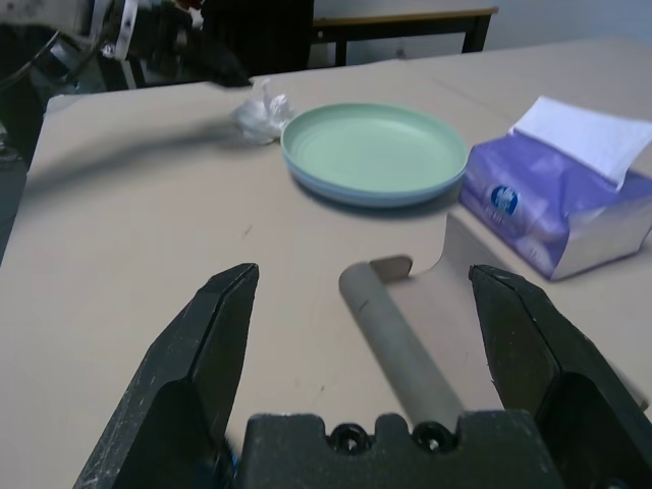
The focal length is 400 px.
Operator: depth of point column 227, row 222
Robot: 34.0 centimeters
Operator: Distance of point column 87, row 405 from the lens?
Robot: 21.0 centimeters
Operator: Say whether point column 587, row 272 sits closer to the lens than point column 256, row 379 does.
Robot: no
Operator: How far does point column 549, row 408 lie from the point of view of this shot?
Robot: 7.9 centimeters
Operator: the depth at point column 177, row 268?
Robot: 29.4 centimeters
Operator: how far away is point column 274, row 354 from the camera in this shot
Robot: 24.0 centimeters
